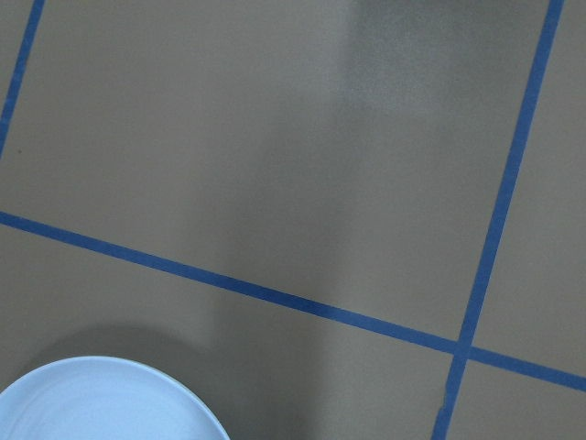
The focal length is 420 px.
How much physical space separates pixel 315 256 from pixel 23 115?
267 millimetres

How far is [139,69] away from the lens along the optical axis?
34.0 cm

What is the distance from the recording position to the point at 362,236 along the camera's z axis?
1.046 ft

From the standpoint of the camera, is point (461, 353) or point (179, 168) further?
point (179, 168)

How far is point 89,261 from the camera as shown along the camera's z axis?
1.116ft

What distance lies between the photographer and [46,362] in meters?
0.342

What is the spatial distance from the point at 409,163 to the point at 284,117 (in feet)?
0.333

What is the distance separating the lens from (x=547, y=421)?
0.302 meters

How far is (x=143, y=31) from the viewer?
34.1cm

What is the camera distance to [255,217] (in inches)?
12.89

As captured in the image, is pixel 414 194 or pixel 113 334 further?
pixel 113 334

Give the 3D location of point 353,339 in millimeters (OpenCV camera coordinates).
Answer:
(45, 91, 317)

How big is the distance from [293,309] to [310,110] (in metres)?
0.153

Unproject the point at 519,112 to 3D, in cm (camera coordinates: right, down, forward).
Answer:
(16.5, -7.8, 31.0)

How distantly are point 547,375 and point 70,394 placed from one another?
35.9 cm

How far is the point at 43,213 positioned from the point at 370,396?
29.6 cm

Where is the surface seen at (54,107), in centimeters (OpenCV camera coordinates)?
(-19.7, -9.1, 34.7)

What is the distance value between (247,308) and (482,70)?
0.251 metres

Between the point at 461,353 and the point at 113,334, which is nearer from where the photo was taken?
the point at 461,353

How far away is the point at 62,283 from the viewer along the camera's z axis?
1.122 feet

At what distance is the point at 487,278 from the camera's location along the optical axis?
309 millimetres
